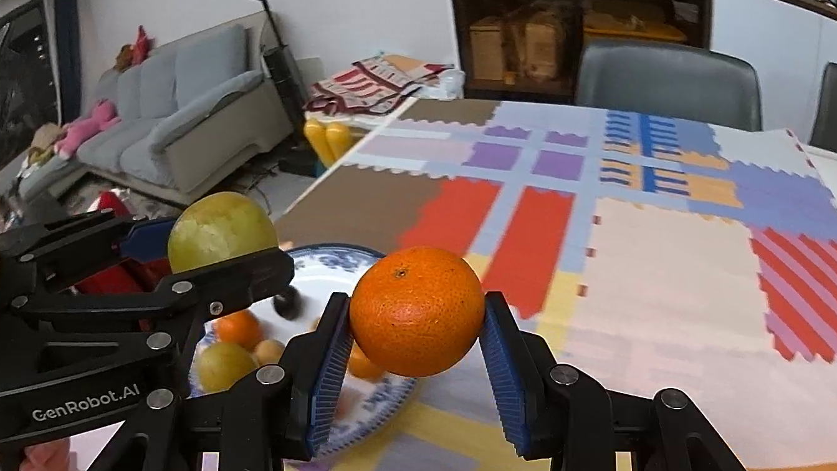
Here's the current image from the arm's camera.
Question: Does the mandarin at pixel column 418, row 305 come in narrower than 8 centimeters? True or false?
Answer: True

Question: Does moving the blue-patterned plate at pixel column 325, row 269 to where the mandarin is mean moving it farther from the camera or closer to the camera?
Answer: Closer

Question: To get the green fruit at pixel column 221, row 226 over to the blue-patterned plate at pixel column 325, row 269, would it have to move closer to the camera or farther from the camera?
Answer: Farther

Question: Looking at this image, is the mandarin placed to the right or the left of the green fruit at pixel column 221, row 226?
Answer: Right

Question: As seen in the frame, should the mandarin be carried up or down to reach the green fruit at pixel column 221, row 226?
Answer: Up

